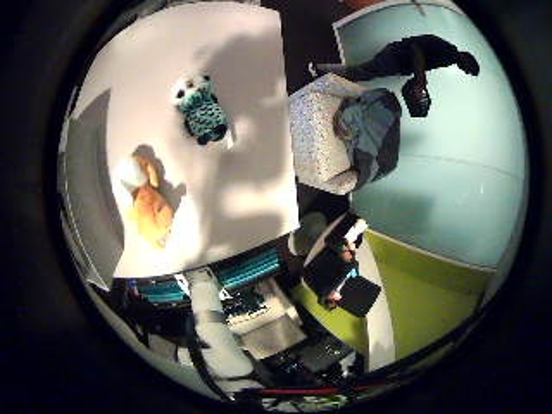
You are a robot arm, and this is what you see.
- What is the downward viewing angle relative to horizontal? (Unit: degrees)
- 56 deg
